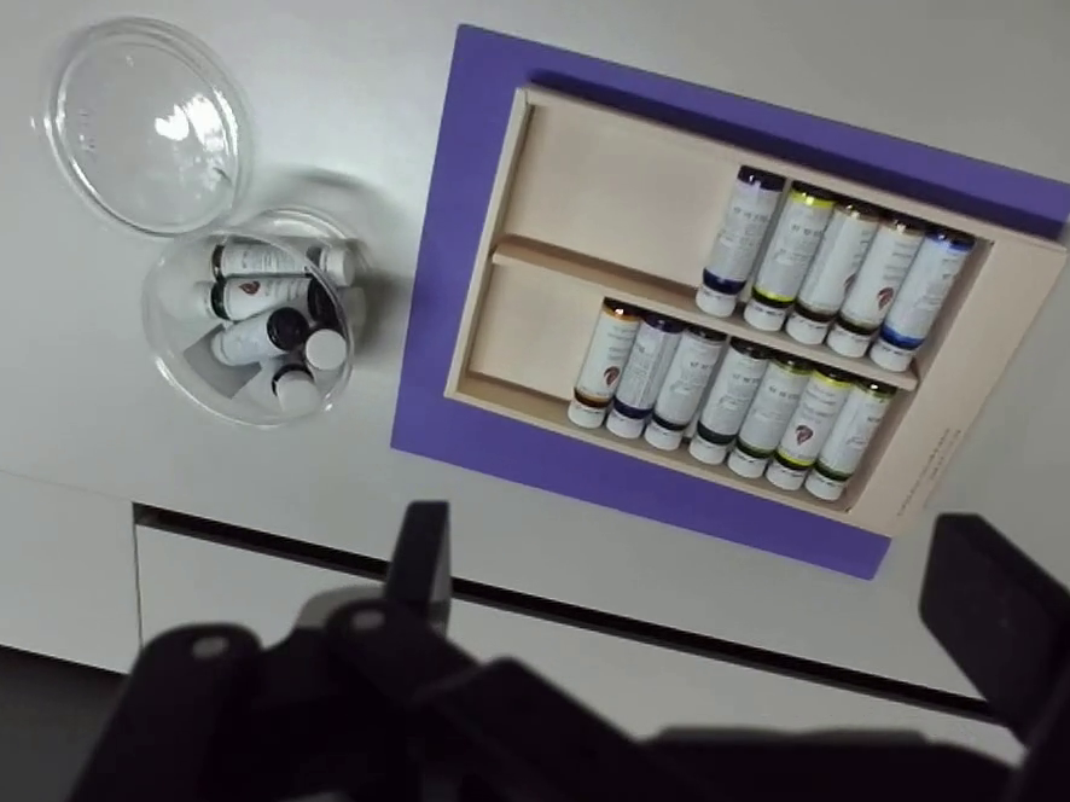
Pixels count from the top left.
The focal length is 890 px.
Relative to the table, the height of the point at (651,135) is 0.016 metres.
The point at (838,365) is 0.033 metres above the table.
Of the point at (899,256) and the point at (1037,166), the point at (1037,166) is lower.
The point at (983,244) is 0.024 metres above the table.
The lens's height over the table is 0.489 metres.
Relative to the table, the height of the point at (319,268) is 0.023 metres.
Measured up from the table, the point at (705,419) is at 0.026 metres.
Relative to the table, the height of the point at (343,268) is 0.020 metres.
